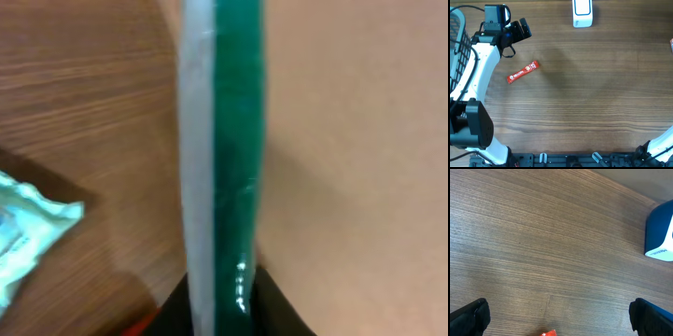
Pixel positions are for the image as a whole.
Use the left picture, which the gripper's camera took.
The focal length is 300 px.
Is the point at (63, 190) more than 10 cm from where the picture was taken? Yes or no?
yes

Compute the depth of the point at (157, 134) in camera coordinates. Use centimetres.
24.3 cm

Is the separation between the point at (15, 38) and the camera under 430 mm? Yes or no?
yes

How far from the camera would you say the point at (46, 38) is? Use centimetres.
19.4 cm

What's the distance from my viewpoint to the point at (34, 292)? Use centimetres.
17.3 cm

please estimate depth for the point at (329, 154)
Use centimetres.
21.5 cm

